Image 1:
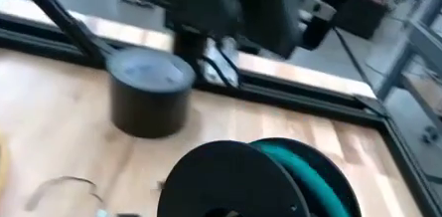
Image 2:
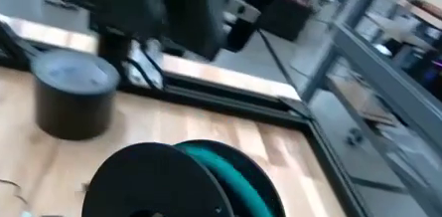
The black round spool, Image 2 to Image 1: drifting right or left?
right
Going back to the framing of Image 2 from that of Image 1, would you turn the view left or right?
right
